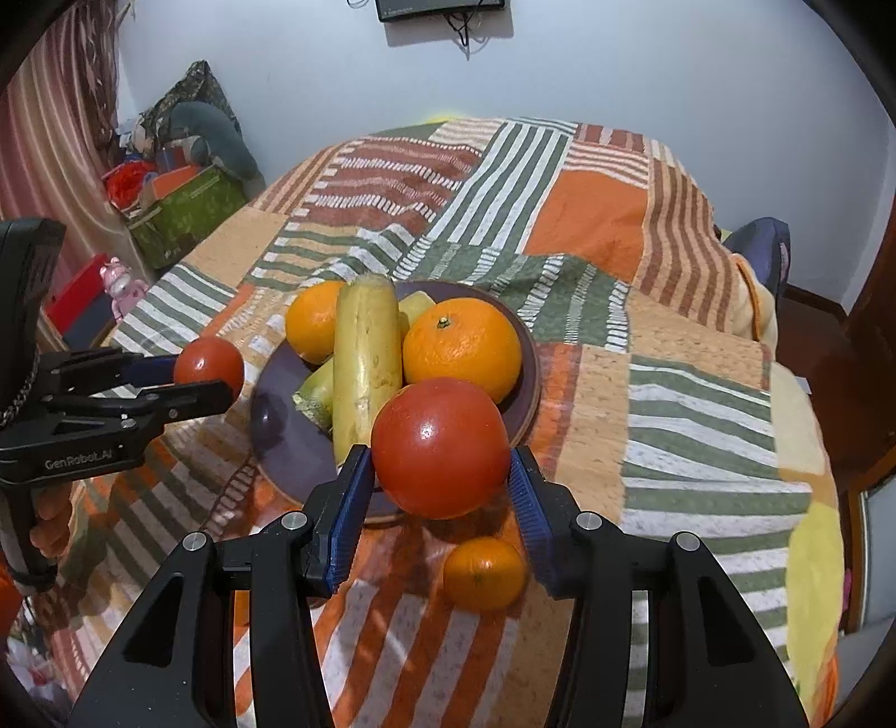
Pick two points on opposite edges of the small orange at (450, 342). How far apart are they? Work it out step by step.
Physical size: about 6.2 cm
Endpoints: (408, 332), (521, 359)
Size in the image = sqrt((521 - 408)^2 + (359 - 332)^2) = 116 px
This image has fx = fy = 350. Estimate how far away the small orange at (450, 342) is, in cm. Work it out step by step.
Distance = focal length * physical size / size in the image = 350 * 6.2 / 116 = 18.7 cm
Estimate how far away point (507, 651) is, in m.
0.110
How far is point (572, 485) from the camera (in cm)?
14.7
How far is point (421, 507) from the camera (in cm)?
10.5
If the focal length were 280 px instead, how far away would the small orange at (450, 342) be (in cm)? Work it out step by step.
Distance = focal length * physical size / size in the image = 280 * 6.2 / 116 = 15.0 cm
